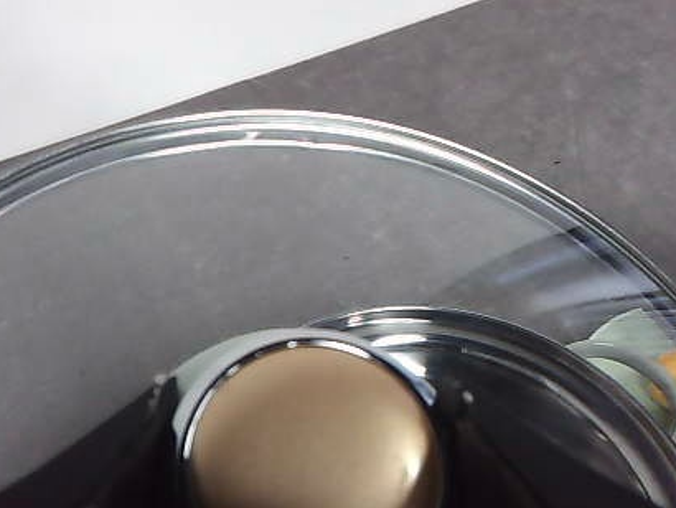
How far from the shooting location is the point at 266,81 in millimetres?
814

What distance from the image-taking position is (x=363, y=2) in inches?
32.81

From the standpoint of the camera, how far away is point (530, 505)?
0.296ft

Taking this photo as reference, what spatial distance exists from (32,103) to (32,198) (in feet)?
1.807

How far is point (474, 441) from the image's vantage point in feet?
0.353

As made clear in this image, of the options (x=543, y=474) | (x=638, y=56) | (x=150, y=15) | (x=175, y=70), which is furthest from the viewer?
(x=638, y=56)

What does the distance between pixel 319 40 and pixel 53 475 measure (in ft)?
2.589

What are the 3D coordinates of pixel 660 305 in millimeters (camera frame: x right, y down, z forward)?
(89, 14, 211)

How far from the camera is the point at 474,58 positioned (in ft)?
2.710

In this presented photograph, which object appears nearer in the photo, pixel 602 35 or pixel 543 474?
pixel 543 474

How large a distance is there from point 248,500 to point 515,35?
83.1cm

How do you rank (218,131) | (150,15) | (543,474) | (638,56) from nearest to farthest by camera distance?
(543,474), (218,131), (150,15), (638,56)

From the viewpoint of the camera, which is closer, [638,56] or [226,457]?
[226,457]

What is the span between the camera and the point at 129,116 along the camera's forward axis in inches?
30.16

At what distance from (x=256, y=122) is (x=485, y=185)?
7.1cm

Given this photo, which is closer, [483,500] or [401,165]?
[483,500]

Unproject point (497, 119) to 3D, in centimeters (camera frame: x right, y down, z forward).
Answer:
(15.7, -13.3, 74.8)

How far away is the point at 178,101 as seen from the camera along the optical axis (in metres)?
0.783

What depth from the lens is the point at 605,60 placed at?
0.813 meters

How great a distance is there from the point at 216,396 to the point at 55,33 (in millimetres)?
646

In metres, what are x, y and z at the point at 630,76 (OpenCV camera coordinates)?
(0.303, -0.184, 0.790)

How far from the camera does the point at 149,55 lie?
73.4cm

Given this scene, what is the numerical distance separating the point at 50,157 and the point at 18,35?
1.722 ft
